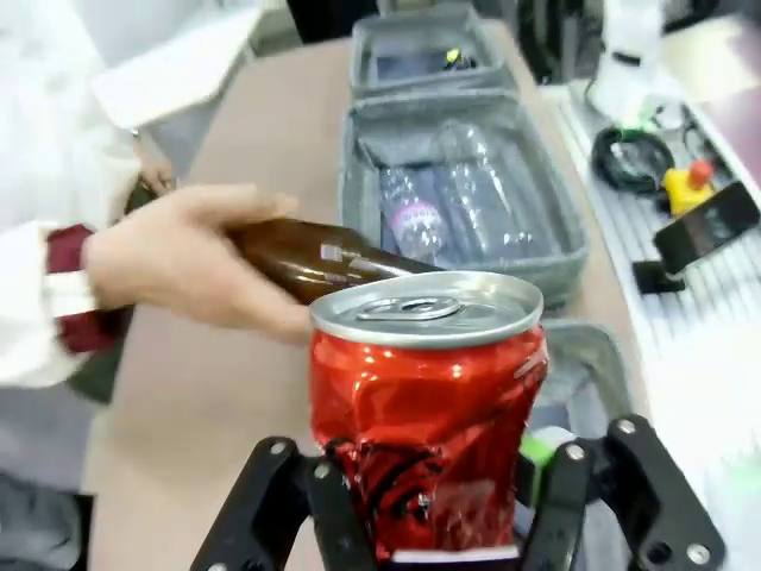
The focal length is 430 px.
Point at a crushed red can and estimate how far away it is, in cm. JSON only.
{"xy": [429, 362], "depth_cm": 10.1}
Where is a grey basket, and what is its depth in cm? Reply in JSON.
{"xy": [395, 127], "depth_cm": 52.7}
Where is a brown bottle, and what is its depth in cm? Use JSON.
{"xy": [315, 261], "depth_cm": 24.1}
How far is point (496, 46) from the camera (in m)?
0.561
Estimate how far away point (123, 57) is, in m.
1.506
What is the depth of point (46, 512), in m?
0.635
